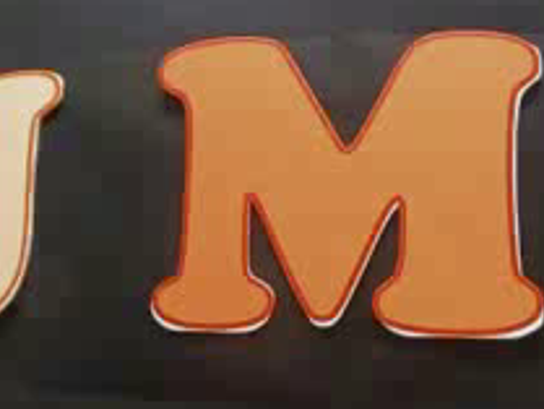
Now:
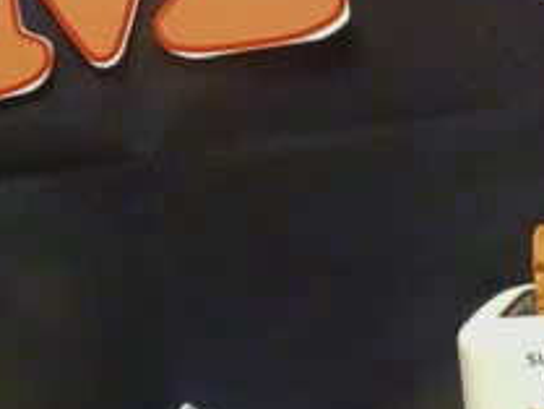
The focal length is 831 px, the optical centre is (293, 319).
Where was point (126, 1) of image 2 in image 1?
[351, 270]
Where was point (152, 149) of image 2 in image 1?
[343, 402]
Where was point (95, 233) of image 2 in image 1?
out of view
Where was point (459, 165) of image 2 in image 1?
out of view
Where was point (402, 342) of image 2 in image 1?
out of view
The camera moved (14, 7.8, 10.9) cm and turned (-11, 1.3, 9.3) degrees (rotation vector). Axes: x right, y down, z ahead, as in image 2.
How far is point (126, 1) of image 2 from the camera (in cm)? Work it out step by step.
Same point in image 1: (351, 270)
Lens distortion: too large to triangulate
Depth ≈ 59.9 cm
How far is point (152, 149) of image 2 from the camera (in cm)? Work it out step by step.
Same point in image 1: (343, 402)
Lens distortion: too large to triangulate
Depth ≈ 62.7 cm
